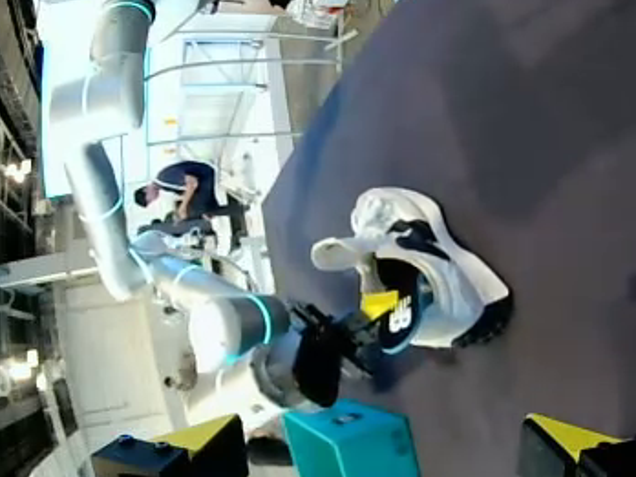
depth from camera for pixel (457, 459)
Measure in millimeters. A rough figure will do.
Answer: 485 mm
Please verify whether the lens is less than 190 mm from the white shoe near (415, 276).
Answer: no
From where this photo was taken, how far away is pixel (560, 139)? Measure in millimeters. A rough figure will do.
Answer: 310 mm
